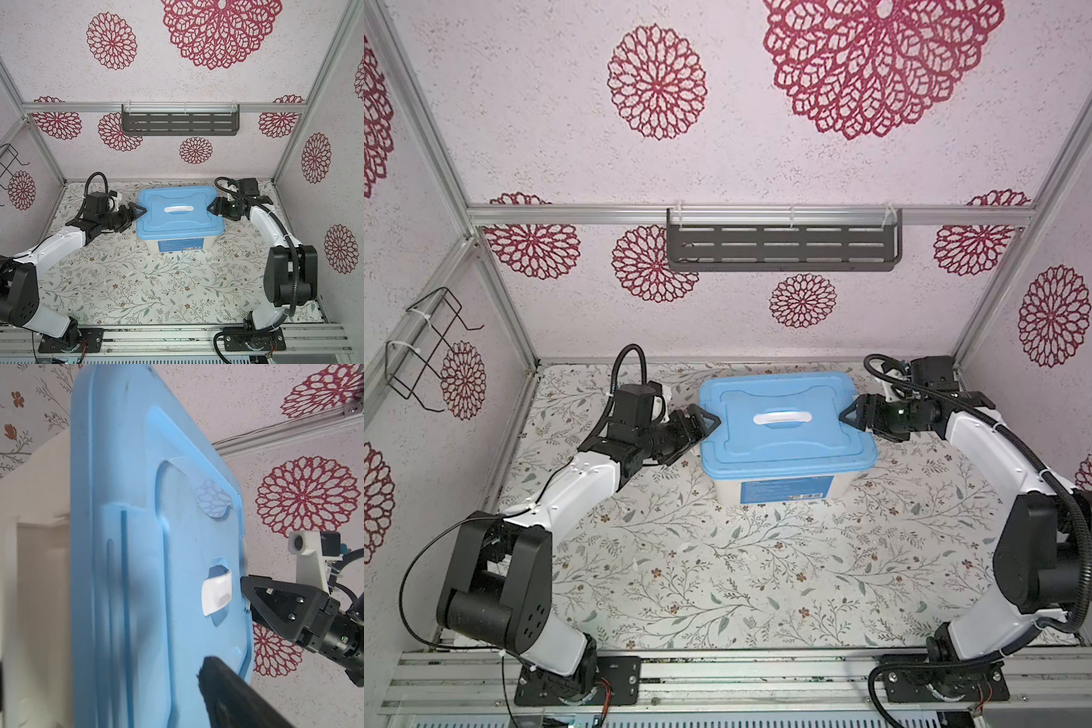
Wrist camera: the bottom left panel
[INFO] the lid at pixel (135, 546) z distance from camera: 4.0 inches
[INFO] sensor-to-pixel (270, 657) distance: 29.6 inches
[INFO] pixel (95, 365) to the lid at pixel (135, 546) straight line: 2.8 inches
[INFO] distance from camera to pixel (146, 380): 4.3 inches
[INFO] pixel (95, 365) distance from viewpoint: 3.4 inches
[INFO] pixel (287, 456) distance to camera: 30.1 inches
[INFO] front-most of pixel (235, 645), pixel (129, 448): Pixel (129, 448)
